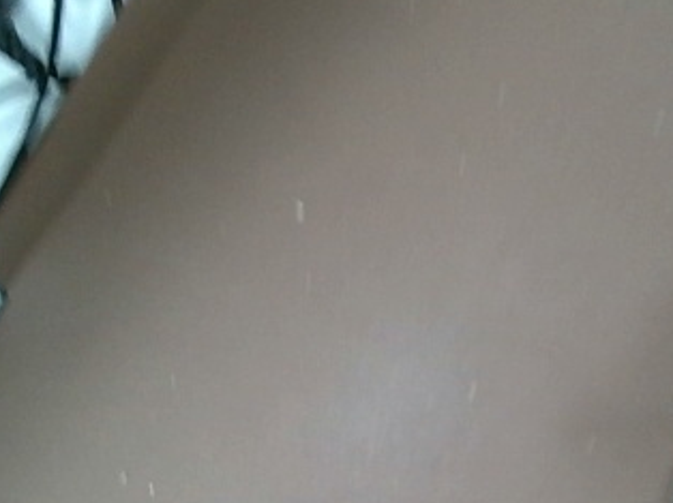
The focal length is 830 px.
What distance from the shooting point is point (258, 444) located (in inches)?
17.27

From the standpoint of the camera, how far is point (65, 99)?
0.483 metres

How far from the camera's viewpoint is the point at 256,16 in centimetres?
43.8

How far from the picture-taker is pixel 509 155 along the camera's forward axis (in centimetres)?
38.8

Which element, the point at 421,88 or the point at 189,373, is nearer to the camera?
the point at 421,88

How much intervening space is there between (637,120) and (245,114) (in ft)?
0.636

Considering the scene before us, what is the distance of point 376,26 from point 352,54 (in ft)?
0.056

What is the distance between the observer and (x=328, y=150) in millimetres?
423

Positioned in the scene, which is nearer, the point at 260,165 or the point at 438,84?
the point at 438,84

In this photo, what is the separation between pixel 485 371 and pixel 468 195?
0.084 metres

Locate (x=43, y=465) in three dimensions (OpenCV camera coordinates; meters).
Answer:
(-0.174, 0.128, 0.493)

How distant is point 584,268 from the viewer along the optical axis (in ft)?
1.228

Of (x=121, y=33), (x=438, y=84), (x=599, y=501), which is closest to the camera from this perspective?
(x=599, y=501)

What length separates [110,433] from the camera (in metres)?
0.475

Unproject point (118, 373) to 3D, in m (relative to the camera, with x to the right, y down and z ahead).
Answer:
(-0.122, 0.069, 0.472)

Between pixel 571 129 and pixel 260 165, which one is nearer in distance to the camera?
pixel 571 129

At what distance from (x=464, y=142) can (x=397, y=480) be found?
0.170 metres

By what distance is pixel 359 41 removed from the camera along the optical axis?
1.367ft

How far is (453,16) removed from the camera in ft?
1.308

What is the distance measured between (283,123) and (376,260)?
8.5 centimetres

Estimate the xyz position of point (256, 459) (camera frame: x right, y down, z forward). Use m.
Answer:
(-0.043, 0.112, 0.439)

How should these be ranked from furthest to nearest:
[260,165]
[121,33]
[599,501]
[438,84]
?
[121,33] > [260,165] > [438,84] > [599,501]

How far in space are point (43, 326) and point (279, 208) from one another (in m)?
0.166
